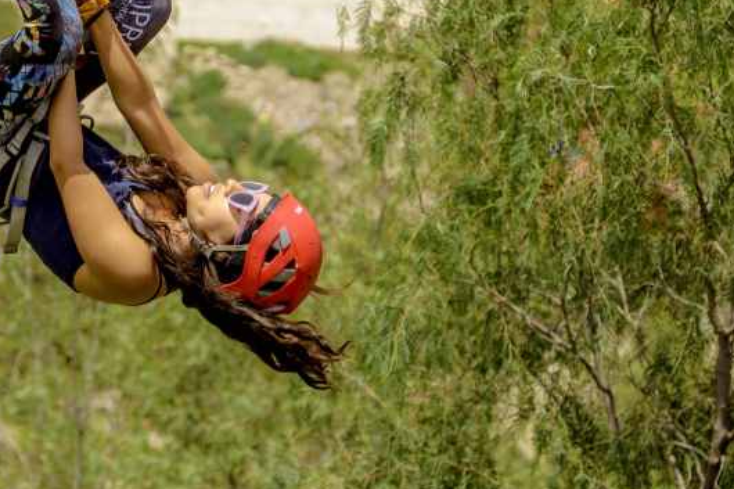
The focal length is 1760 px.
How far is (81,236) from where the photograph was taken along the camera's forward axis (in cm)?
558

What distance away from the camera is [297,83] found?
34902 millimetres

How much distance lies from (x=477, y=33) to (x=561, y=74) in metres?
0.86

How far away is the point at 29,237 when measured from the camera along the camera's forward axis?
5985mm

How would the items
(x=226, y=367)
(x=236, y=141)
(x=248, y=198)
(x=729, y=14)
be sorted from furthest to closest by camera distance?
(x=236, y=141)
(x=226, y=367)
(x=729, y=14)
(x=248, y=198)

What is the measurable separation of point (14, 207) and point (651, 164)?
4849mm

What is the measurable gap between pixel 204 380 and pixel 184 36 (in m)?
19.9

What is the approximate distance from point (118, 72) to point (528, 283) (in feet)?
16.2

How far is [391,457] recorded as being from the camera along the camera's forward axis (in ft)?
34.5

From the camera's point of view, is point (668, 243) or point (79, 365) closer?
point (668, 243)

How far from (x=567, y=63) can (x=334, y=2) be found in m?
28.5

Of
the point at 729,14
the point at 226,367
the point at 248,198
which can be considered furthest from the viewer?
the point at 226,367

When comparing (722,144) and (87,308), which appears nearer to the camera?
(722,144)

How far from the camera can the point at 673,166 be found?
9.83m

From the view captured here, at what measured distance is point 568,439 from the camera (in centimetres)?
1030

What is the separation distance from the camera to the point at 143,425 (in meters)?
17.0

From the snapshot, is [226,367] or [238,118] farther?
[238,118]

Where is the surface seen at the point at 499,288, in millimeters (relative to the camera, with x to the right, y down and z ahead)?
(756, 252, 10308)

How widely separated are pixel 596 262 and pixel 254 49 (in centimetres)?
2631

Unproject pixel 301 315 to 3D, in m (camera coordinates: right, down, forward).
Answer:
(-0.50, 0.54, 13.46)

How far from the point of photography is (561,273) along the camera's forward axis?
1009 cm

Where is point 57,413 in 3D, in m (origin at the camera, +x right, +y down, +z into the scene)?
(-3.06, 1.68, 17.40)

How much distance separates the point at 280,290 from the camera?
18.5 feet
